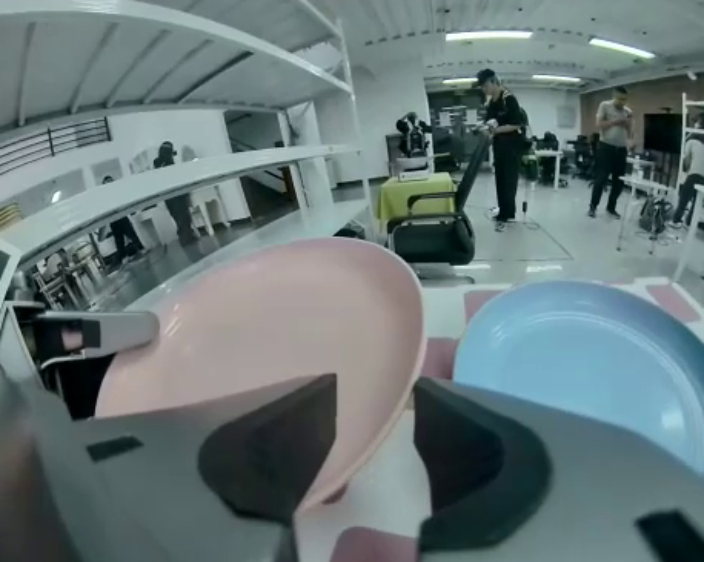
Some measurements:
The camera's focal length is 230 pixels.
Input: Is point (169, 171) nearer the camera than point (197, 353), or is it the reverse?
Output: Point (197, 353)
Input: How far from the camera would you say point (315, 300) is?
Output: 20.8 cm
Input: What's the camera's distance to point (511, 272)?
Output: 152.6 cm
Input: So which is further, point (440, 318) or point (475, 327)?
Output: Point (440, 318)
Input: From where this photo was taken, how far away is point (249, 263)?
Output: 24.3 cm
Input: Could you tell me how far apart point (197, 353) and point (169, 171) really are?
Output: 45.1 cm
